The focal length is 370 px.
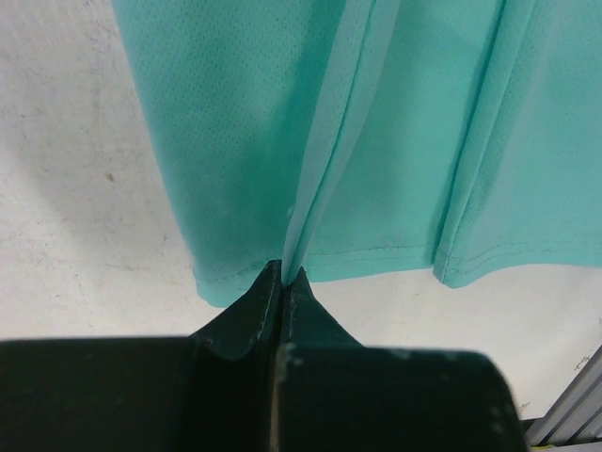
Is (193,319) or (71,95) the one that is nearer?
(71,95)

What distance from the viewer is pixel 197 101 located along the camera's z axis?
121 millimetres

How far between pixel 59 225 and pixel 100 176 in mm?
32

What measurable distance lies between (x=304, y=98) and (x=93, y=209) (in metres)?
0.093

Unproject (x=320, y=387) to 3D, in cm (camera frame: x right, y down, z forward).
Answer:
(0.2, 1.3, 3.1)

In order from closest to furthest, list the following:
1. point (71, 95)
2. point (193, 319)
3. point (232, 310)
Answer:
point (232, 310), point (71, 95), point (193, 319)

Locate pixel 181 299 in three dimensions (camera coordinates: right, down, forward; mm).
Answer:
(-59, 35, 184)

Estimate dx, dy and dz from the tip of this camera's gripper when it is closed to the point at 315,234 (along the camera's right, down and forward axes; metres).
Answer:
(0.012, -0.015, 0.010)

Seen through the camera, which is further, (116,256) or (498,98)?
(116,256)

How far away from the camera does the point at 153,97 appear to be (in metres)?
0.118

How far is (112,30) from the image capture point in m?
0.107

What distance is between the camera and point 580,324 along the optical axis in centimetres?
23.5

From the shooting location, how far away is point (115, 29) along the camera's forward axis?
106mm

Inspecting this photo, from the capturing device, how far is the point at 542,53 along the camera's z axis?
121 mm

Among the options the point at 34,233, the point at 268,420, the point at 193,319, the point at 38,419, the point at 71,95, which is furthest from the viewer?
the point at 193,319

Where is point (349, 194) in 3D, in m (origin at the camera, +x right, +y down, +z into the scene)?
(0.020, -0.014, 0.150)

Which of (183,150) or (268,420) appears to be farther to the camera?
(183,150)

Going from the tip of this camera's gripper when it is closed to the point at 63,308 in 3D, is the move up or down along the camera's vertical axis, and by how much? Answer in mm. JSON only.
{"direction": "down", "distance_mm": 21}

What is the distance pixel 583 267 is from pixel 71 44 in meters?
0.250

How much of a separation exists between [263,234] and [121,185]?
58 millimetres

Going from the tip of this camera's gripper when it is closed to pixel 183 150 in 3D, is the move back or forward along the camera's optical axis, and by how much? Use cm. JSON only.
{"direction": "back", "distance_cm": 1.9}

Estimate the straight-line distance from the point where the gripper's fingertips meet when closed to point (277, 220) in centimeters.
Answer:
2.2

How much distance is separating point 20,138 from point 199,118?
0.062 m

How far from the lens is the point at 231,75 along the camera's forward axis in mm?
118

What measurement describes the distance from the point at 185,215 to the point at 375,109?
0.272 feet

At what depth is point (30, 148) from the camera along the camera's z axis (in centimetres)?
12.7

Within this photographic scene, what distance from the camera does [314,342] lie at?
7.5 centimetres
